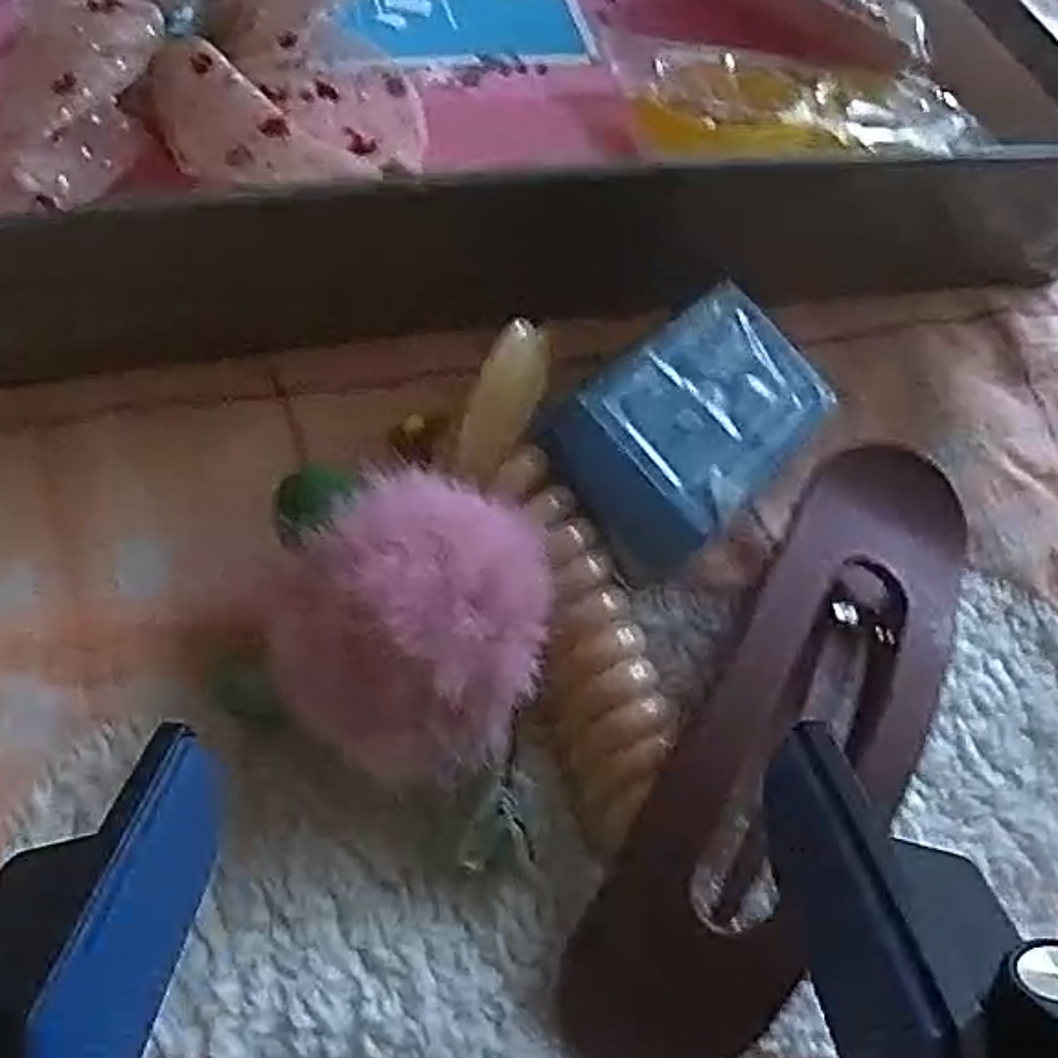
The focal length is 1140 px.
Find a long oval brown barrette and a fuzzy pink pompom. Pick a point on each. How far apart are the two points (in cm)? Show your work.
Long oval brown barrette: at (665, 992), depth ≈ 13.6 cm
Fuzzy pink pompom: at (409, 619), depth ≈ 13.4 cm
Difference in the image plane ≈ 6.0 cm
Depth difference = 13.6 - 13.4 = 0.2 cm
Straight-line distance = √(difference in the image plane² + depth difference²) = √(6.0² + 0.2²) = 6.0 cm
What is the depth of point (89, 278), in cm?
15.4
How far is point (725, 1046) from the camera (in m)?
0.137
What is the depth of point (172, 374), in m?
0.176
